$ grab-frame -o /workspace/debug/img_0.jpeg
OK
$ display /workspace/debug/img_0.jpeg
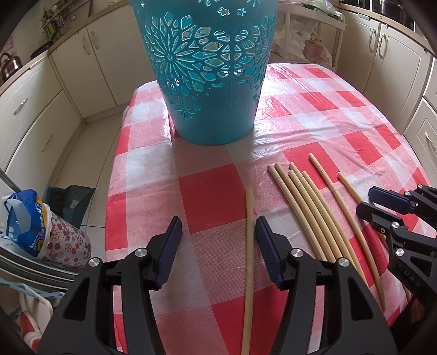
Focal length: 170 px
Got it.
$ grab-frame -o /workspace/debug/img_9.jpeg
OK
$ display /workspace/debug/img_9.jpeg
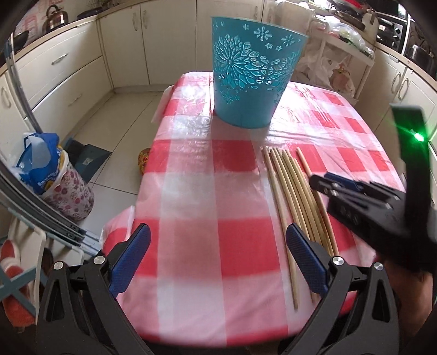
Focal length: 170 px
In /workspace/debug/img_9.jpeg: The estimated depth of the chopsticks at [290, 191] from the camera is 7.4 in.
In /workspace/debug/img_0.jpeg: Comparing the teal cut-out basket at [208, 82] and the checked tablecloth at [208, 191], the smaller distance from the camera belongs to the teal cut-out basket.
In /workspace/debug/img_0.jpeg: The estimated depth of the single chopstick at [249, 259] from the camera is 4.5 in.
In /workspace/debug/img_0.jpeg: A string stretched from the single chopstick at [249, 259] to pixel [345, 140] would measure 7.7 in.
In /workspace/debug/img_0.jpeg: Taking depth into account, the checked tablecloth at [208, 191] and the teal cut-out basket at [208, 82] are 3.6 in apart.
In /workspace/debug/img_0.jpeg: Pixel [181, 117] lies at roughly 6.2 in from the camera.
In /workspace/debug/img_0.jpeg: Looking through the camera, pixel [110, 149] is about 32.9 in away.
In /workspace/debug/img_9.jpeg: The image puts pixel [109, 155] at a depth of 30.2 in.
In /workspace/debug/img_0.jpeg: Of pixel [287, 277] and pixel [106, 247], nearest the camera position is pixel [287, 277].
